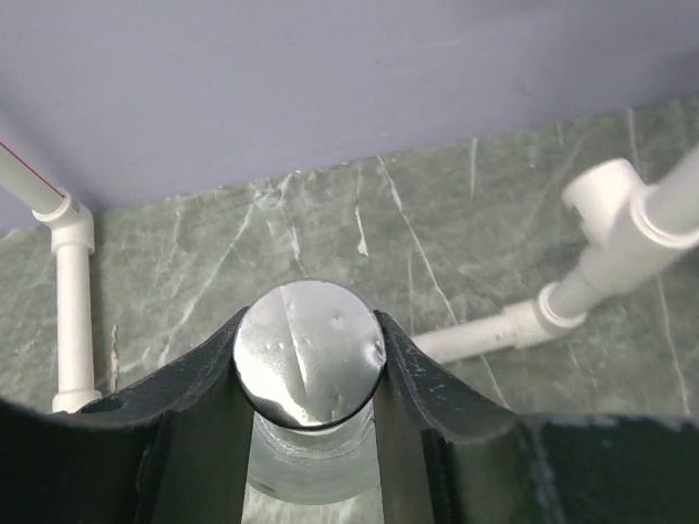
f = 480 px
which of the spot at 438,152 and the spot at 121,61 does the camera see from farther away
=> the spot at 438,152
distance the spot at 667,115 and the spot at 124,207
A rough figure will do.
=> 52 cm
How far back from the lens is the spot at 352,223? A rough figure will do.
=> 43 cm
Identify whichever of the spot at 383,19 and the spot at 667,115 lies farther from the camera.
=> the spot at 667,115
Tell me how far it is between the spot at 383,19 and the spot at 438,152. A rough figure will do.
=> 15 cm
How far is the spot at 121,61 to the spot at 352,223? A rough figure will do.
=> 22 cm
Work out how far the spot at 124,207 is from the camera's viewpoint. A rough figure will do.
=> 45 cm
How far back from the lens is the spot at 674,76? A rough figure will do.
=> 43 cm
